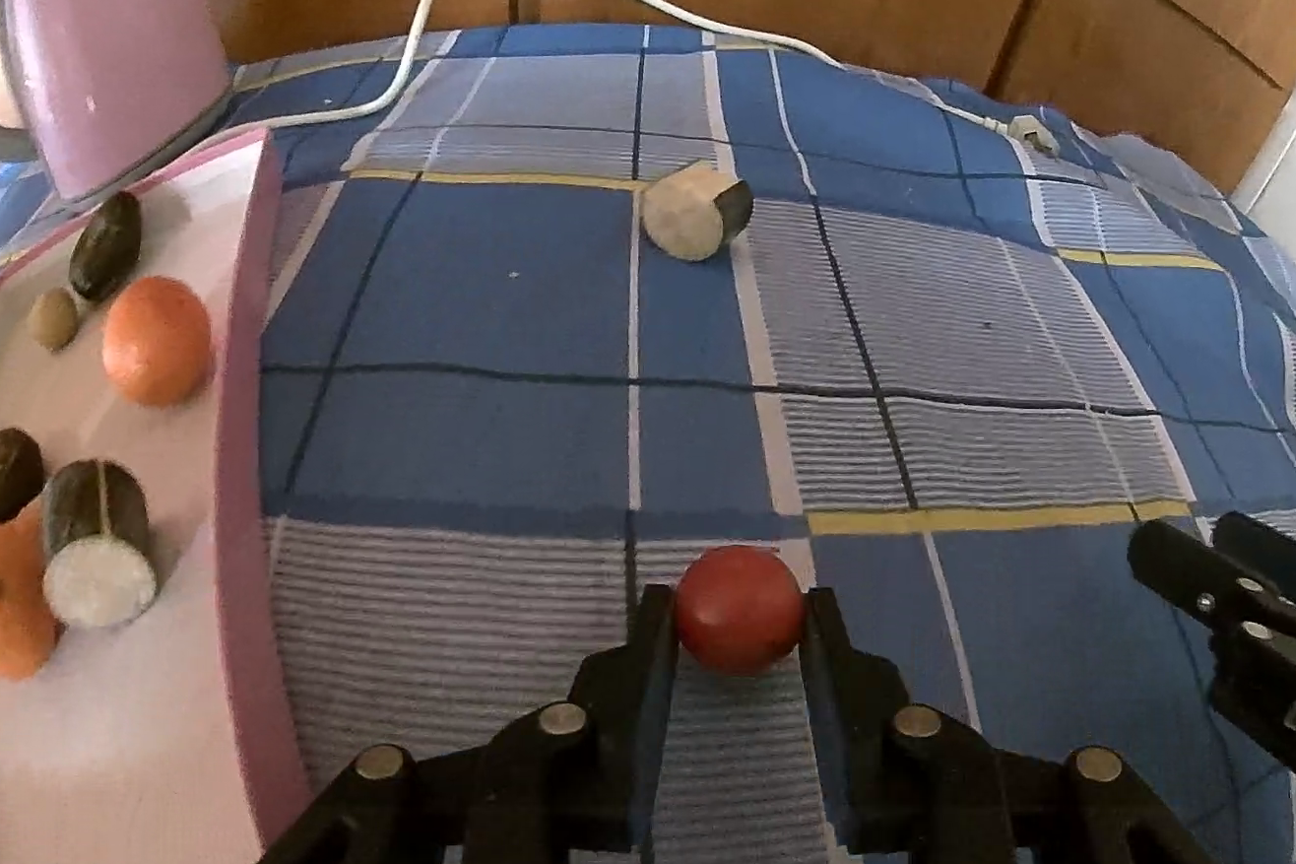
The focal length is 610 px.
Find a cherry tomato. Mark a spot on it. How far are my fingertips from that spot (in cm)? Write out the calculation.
Where the fingertips would meet: pixel (733, 602), depth: about 13.1 cm
Cherry tomato: pixel (737, 600), depth: about 10.6 cm
Ahead = object depth - fingertip depth = 10.6 - 13.1 = -2.5 cm
Right of the fingertips: about 0.1 cm
Down from the fingertips: about -0.7 cm
Distance = sqrt(ahead^2 + right^2 + down^2) = sqrt((-2.5)^2 + 0.1^2 + (-0.7)^2) = 2.6 cm
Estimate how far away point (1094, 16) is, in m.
0.35
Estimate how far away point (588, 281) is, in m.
0.20
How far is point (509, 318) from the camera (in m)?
0.18
